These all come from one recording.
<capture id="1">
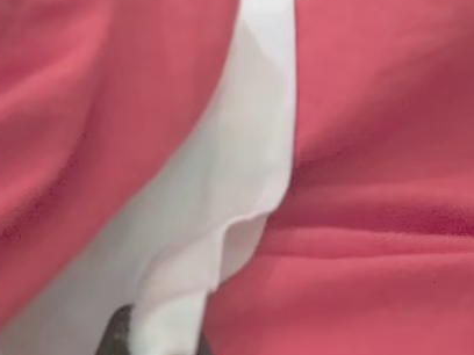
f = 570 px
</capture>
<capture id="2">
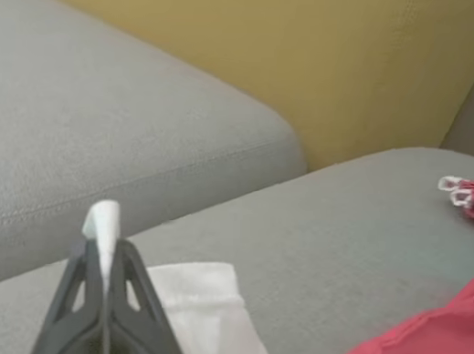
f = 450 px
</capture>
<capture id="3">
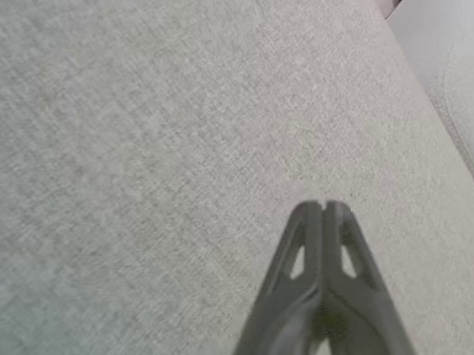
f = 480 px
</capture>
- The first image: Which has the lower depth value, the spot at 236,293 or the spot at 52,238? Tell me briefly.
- The spot at 52,238, by the look of it.
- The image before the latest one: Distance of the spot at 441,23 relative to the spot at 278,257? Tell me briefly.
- Around 47.6 cm, point to point.
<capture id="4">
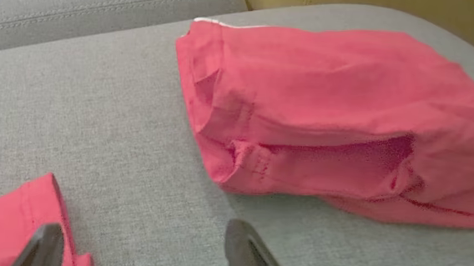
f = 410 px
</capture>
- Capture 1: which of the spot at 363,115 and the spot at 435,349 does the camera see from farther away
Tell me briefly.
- I'd go with the spot at 363,115.
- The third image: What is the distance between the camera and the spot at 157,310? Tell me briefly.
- About 14.2 cm from the camera.
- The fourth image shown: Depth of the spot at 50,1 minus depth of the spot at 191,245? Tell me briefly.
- Around 29.0 cm deeper.
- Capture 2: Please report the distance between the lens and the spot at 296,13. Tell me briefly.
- I'd say 74.6 cm.
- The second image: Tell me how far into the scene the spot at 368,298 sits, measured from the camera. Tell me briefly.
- Somewhere near 34.2 cm.
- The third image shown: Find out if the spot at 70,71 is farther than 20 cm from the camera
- no
